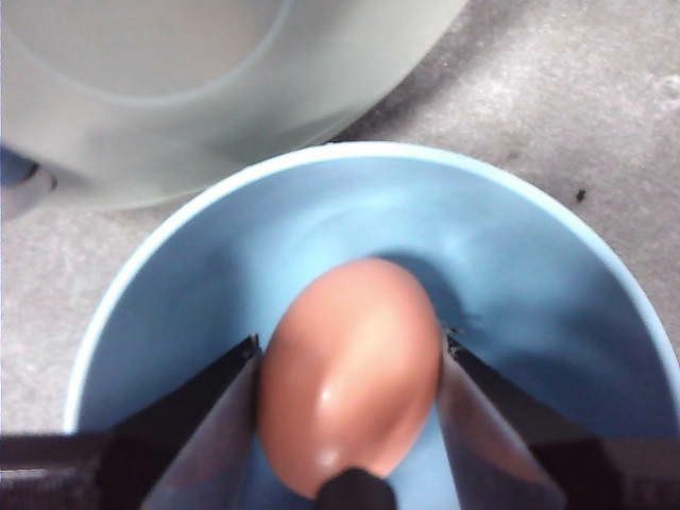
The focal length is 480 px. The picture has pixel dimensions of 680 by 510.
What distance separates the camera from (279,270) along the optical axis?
13.0 cm

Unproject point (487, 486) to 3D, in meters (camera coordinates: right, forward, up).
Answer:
(0.027, 0.095, -0.046)

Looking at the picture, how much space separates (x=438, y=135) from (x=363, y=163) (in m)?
0.06

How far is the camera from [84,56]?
0.07m

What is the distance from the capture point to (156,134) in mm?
88

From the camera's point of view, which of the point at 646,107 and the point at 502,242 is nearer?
the point at 502,242

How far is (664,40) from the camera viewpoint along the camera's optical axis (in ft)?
0.51

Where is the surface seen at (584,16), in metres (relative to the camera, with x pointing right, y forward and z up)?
(0.077, 0.157, 0.077)

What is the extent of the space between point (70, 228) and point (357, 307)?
0.11m

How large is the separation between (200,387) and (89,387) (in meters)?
0.03

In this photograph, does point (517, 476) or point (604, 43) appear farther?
point (604, 43)

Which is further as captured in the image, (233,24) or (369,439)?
(369,439)

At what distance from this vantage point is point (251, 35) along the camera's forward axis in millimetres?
76

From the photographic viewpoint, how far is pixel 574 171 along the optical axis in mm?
152

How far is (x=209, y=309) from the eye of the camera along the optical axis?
0.13 m

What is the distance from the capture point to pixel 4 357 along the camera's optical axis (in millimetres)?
160

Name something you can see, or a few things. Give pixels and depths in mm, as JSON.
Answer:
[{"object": "plate", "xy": [553, 276], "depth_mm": 105}, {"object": "egg", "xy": [351, 372], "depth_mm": 103}]

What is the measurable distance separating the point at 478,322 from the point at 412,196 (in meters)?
0.05
